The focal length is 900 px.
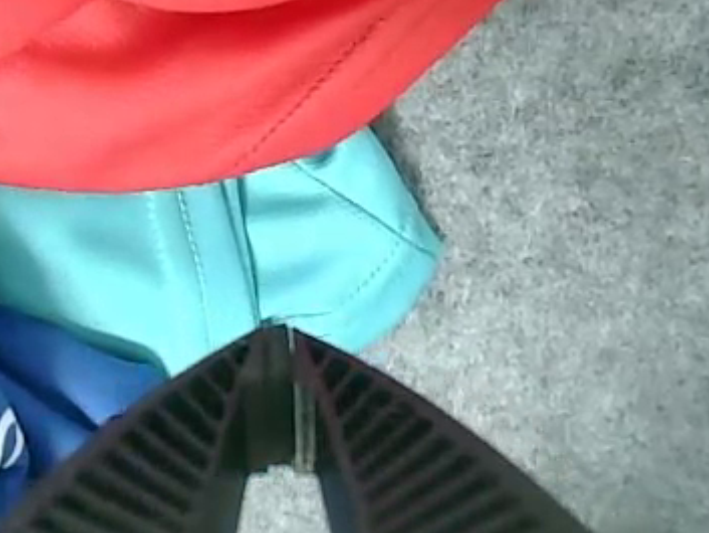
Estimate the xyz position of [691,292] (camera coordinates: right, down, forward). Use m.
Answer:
(0.082, 0.006, 0.224)

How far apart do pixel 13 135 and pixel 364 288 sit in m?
0.085

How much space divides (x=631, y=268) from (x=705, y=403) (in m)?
0.042

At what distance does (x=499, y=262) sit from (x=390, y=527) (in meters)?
0.136

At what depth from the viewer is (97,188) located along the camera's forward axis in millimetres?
168

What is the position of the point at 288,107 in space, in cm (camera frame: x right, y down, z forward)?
(-1.3, -3.1, 17.8)

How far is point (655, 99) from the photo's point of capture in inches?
8.19

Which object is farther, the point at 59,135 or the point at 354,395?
the point at 59,135

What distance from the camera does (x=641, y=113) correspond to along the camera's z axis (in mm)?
209

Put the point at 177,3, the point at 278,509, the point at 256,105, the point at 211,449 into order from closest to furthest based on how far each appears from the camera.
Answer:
the point at 211,449
the point at 177,3
the point at 256,105
the point at 278,509

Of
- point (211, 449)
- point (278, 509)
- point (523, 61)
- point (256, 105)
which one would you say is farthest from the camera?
point (278, 509)

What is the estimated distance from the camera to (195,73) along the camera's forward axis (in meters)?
0.161

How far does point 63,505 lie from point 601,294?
16.0 centimetres

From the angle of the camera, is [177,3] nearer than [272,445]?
No

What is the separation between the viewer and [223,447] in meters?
0.107

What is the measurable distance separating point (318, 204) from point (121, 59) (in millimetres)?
59

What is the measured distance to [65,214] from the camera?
0.581 feet

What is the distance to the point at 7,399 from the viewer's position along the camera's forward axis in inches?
7.06

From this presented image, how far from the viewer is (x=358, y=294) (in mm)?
208

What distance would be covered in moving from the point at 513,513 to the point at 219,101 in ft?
0.329

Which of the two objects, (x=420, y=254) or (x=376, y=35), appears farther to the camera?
(x=420, y=254)

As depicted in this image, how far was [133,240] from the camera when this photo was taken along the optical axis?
185 millimetres

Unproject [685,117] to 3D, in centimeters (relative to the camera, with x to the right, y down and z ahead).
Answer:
(7.7, -3.4, 20.9)
